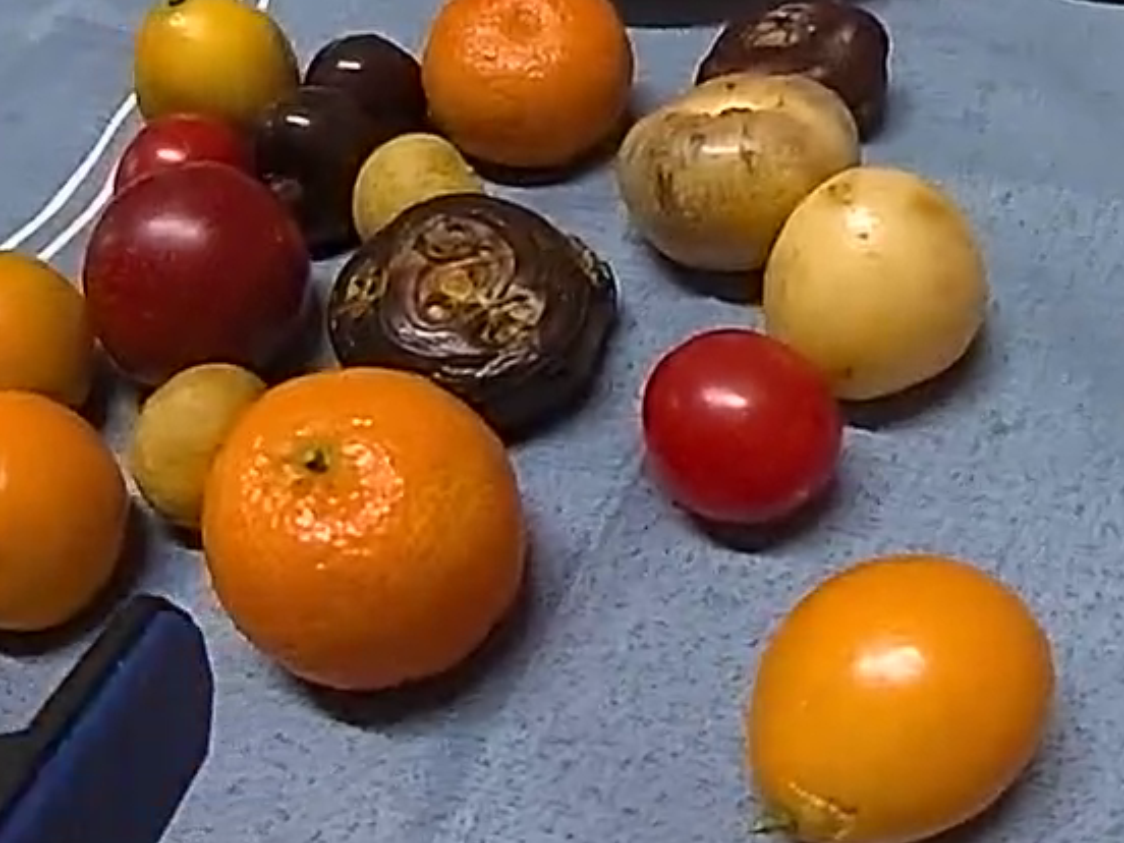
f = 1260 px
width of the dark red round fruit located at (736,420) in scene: 2.9 centimeters
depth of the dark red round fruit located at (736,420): 17.9 centimeters
